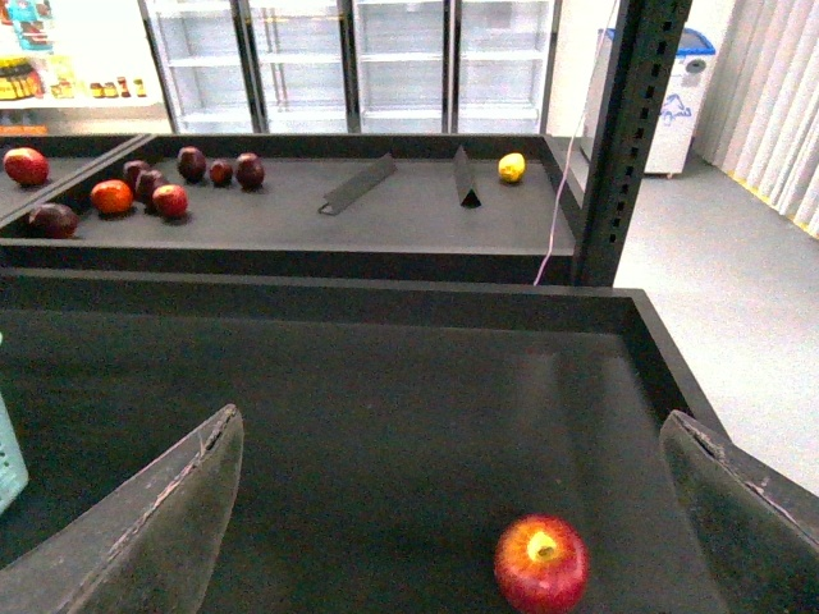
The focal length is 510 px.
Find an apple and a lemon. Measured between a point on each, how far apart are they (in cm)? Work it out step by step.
Apple: pixel (541, 557), depth ≈ 42.1 cm
Lemon: pixel (513, 165), depth ≈ 132.3 cm
Gap in the image plane ≈ 60.9 cm
Depth gap = 132.3 - 42.1 = 90.2 cm
Total distance = √(gap in the image plane² + depth gap²) = √(60.9² + 90.2²) = 108.8 cm
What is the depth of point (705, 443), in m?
0.09
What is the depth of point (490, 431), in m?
0.63
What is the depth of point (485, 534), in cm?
51.0
